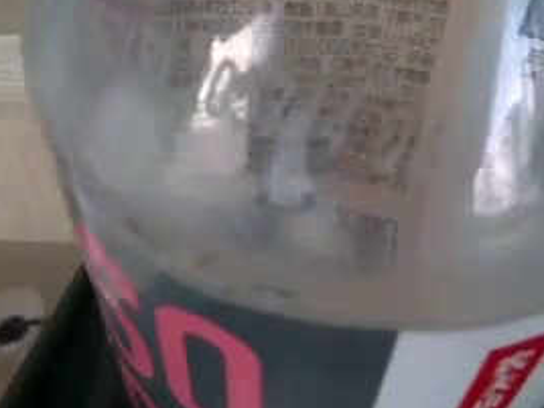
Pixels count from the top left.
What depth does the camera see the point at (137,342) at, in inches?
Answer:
2.8 in
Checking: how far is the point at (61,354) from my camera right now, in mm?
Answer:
91 mm
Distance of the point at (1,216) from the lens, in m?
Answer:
0.503 m
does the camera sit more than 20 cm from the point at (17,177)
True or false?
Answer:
true
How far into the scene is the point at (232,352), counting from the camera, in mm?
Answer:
62 mm
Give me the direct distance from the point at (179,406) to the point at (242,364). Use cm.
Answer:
1.7 cm
